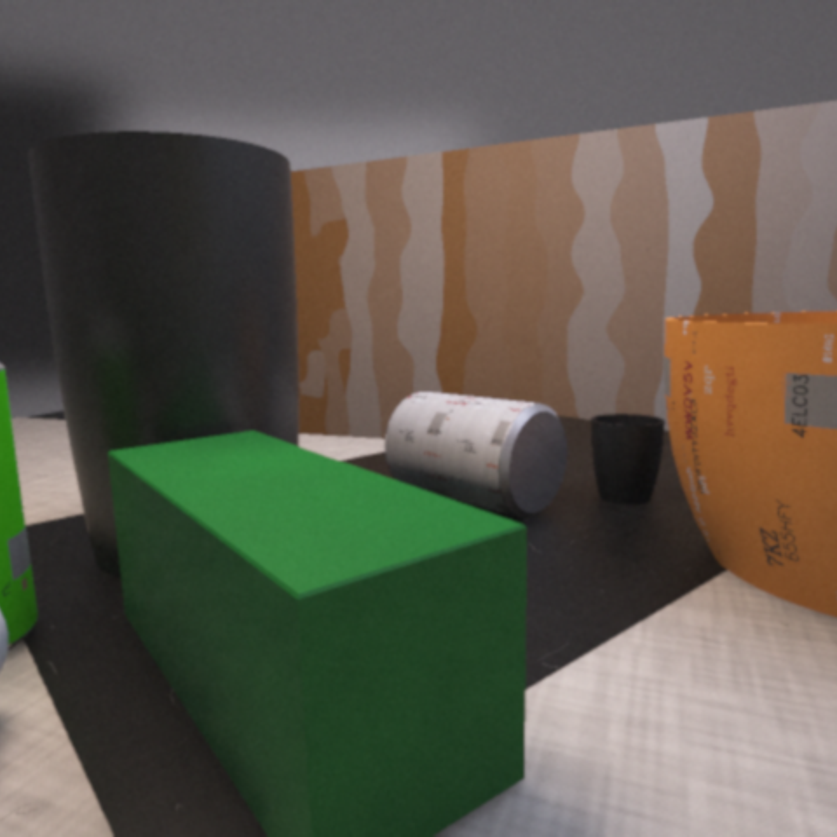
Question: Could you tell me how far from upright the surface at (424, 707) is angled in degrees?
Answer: 0

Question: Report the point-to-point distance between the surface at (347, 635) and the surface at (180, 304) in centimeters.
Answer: 21.1

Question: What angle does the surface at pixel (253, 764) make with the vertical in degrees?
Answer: 0

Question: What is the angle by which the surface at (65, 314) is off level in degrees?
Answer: 89

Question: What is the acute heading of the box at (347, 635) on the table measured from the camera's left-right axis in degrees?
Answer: 52

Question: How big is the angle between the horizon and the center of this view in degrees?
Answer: 10

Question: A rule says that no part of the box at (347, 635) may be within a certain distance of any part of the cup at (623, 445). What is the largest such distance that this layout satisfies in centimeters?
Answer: 23.5

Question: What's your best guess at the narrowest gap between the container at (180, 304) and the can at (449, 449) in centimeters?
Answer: 7.5

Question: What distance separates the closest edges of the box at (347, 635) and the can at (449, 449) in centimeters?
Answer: 13.8

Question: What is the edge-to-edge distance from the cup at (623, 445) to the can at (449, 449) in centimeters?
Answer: 2.3

